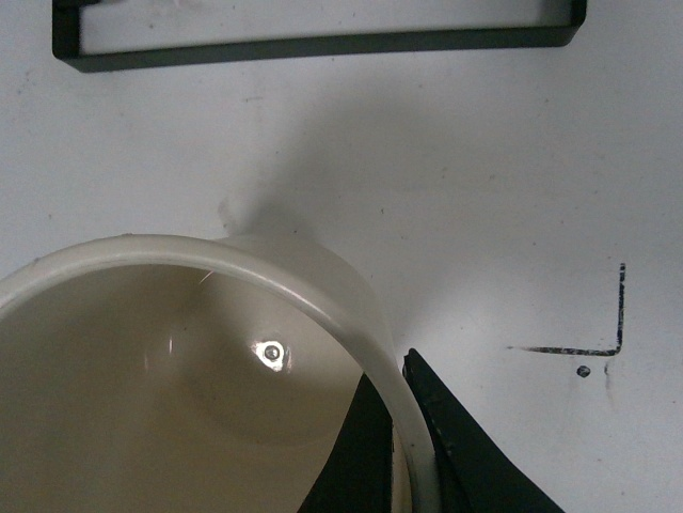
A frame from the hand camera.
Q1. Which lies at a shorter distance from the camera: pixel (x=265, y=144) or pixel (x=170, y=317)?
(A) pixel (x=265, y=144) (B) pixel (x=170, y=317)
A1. B

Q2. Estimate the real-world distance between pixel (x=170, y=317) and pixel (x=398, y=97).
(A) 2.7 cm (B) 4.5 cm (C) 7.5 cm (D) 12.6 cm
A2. D

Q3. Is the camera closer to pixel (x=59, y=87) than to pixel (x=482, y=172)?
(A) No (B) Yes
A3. A

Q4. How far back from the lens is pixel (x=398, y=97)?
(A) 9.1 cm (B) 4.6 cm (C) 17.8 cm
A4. C

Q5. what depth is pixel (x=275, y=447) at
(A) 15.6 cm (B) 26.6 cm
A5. A

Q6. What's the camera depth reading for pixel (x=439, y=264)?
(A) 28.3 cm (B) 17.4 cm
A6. B

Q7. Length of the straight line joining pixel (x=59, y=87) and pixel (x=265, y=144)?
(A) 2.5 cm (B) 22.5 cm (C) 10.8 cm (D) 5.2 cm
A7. C

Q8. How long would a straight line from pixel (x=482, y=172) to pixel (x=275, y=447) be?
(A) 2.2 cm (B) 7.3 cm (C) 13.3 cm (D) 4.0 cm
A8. C

